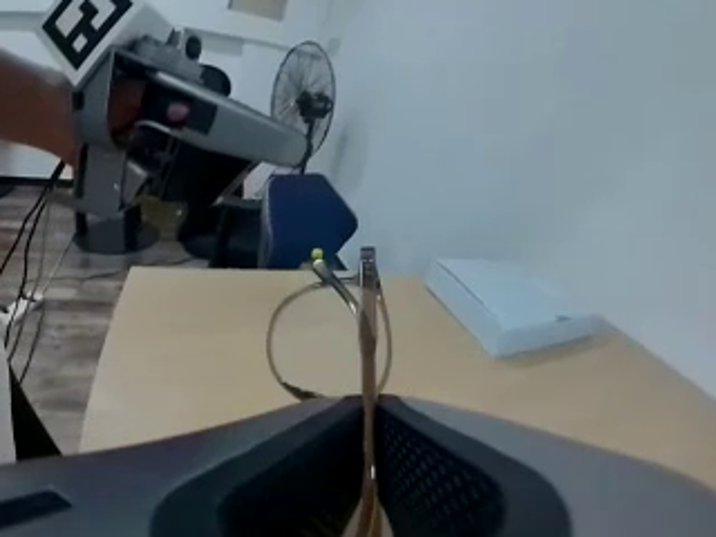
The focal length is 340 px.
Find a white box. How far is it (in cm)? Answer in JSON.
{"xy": [513, 300], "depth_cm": 60.5}
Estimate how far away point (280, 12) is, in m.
2.364
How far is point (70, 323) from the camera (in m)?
1.119
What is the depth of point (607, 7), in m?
0.728
